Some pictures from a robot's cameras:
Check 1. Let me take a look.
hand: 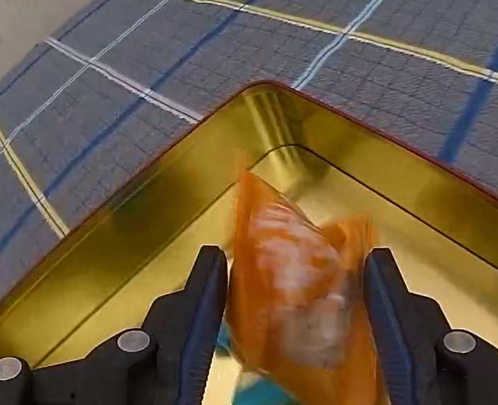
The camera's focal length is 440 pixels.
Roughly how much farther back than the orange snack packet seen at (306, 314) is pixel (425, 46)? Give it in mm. 133 mm
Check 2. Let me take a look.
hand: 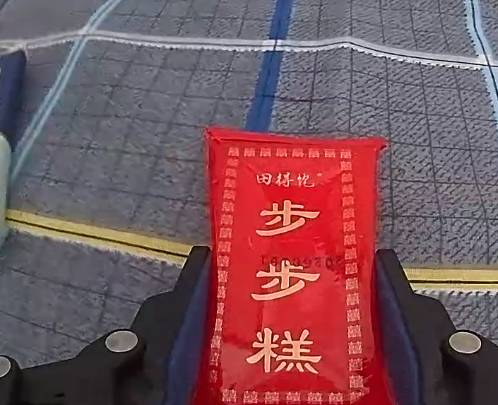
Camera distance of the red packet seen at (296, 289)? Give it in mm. 116 mm
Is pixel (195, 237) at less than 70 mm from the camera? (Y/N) N
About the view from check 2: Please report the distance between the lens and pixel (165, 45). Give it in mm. 204 mm
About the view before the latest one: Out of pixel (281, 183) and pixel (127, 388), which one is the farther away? pixel (281, 183)
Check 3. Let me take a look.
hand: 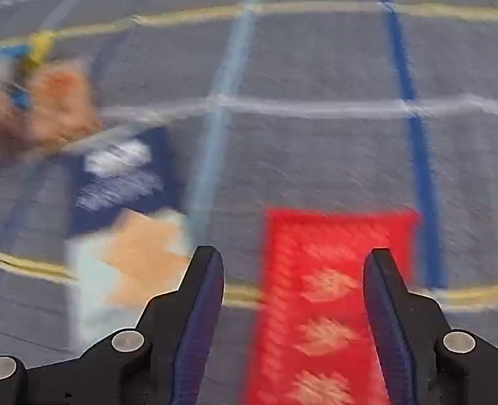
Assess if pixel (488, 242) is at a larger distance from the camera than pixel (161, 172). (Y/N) N
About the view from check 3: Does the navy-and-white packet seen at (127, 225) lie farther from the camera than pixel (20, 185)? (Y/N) N
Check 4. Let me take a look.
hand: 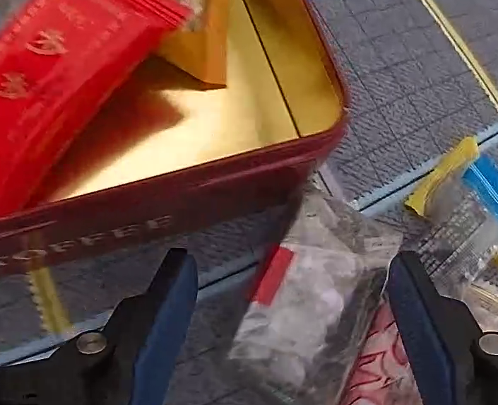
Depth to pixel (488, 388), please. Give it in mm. 65 mm
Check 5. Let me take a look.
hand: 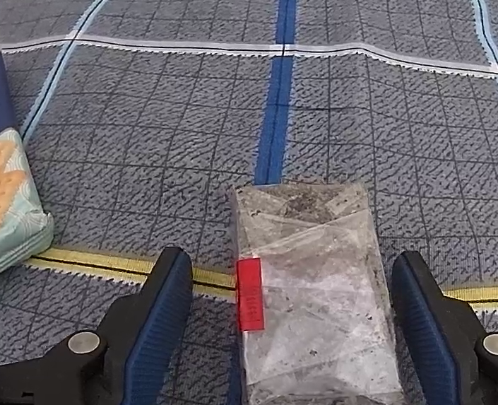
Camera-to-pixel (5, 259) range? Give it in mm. 126 mm
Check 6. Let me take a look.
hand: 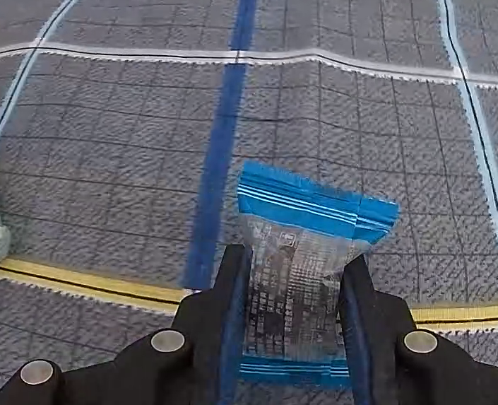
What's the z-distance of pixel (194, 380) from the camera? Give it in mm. 73 mm
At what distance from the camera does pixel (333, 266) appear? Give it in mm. 111 mm
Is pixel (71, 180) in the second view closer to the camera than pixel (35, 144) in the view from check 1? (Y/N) Y
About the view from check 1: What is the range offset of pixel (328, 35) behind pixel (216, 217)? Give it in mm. 61 mm
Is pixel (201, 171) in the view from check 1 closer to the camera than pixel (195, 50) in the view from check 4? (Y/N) N
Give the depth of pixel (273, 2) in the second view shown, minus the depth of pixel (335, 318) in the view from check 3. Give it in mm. 76 mm
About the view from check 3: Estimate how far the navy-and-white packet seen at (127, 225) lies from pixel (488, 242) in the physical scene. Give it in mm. 154 mm
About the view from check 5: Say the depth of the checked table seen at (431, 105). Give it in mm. 162 mm
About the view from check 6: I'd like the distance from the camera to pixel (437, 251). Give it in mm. 134 mm
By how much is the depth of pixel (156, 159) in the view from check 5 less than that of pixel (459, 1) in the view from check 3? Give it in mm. 119 mm
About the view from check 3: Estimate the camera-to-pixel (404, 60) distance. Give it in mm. 241 mm
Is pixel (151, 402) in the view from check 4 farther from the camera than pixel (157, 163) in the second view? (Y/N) N
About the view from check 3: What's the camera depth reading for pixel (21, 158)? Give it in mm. 250 mm
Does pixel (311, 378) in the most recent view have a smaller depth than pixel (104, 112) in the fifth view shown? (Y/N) Y
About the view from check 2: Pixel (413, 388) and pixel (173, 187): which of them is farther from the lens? pixel (173, 187)
